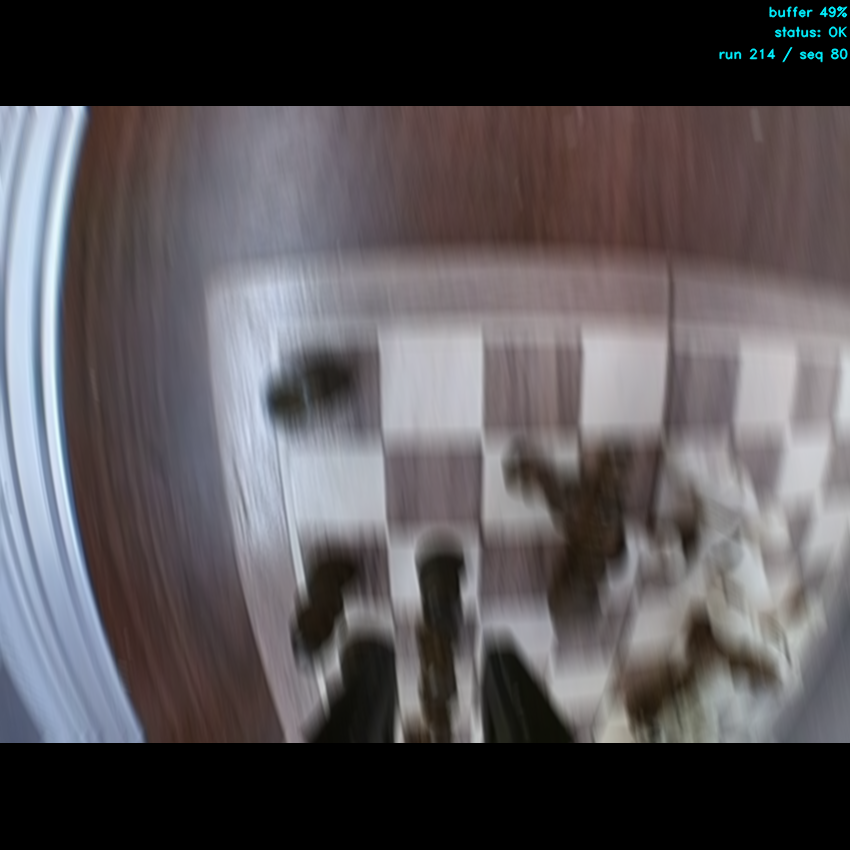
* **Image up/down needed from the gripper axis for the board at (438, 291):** Up
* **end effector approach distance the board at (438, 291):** 2.5 in
